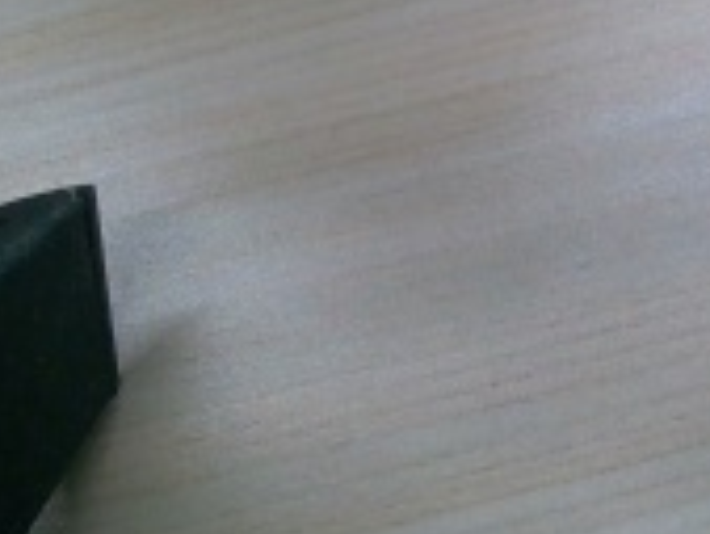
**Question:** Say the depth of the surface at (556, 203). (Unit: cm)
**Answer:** Maybe 10.8 centimetres.

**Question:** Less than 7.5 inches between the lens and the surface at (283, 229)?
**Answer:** yes

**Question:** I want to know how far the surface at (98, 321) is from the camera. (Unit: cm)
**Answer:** About 9.0 centimetres from the camera.

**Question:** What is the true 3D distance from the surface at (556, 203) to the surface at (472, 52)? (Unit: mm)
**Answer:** Roughly 24 millimetres.

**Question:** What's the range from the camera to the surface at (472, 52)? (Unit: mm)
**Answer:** Close to 117 millimetres.

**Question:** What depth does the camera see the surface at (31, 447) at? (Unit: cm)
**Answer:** Around 8.1 centimetres.

